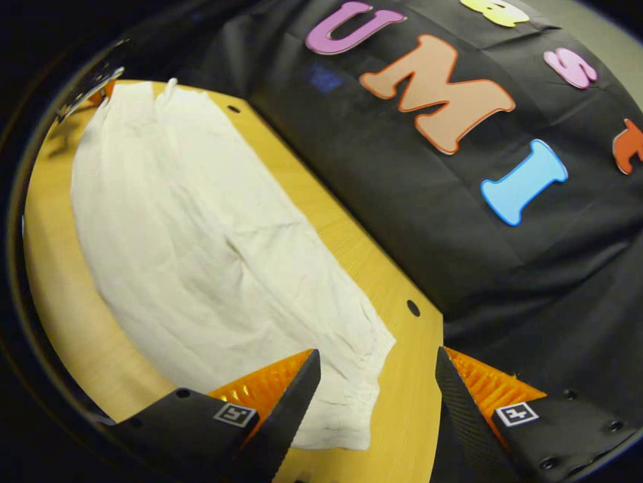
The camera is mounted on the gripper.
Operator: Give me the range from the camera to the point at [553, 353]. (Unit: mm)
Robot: 458 millimeters
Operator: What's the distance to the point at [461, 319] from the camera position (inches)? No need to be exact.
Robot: 27 inches
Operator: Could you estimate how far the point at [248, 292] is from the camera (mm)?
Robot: 284 millimeters
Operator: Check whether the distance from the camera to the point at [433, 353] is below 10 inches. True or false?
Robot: false
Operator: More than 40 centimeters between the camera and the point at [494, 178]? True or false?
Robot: true
